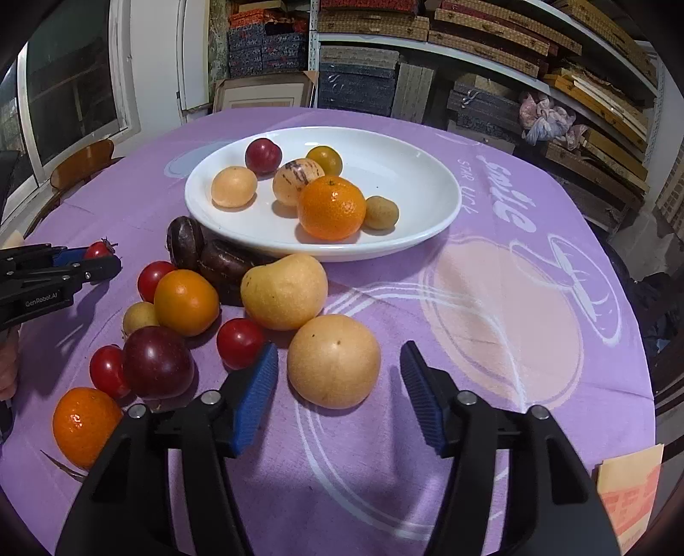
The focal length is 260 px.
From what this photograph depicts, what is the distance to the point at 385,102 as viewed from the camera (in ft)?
3.48

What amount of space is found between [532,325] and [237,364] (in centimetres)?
20.0

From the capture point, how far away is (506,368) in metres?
0.14

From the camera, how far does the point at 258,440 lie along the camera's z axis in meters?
0.11

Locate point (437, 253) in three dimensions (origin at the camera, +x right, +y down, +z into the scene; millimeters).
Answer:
(80, -22, 201)

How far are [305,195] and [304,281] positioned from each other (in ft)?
0.24

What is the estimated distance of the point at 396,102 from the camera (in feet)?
3.45

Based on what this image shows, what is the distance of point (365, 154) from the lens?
0.30 m

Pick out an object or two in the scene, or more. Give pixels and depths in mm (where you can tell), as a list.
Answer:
- white dish (432,213)
- tan round fruit (334,362): 107 mm

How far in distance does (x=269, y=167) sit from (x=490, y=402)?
27.5 cm

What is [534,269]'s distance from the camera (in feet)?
0.66

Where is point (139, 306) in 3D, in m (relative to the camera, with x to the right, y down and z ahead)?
(-0.119, 0.015, 0.124)

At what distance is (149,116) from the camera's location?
2.943 ft

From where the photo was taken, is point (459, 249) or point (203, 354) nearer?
point (203, 354)

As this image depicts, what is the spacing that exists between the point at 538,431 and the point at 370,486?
81mm

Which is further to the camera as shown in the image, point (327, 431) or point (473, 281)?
point (473, 281)

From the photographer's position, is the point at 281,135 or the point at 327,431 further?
the point at 281,135

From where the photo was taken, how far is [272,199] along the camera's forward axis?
0.749 feet
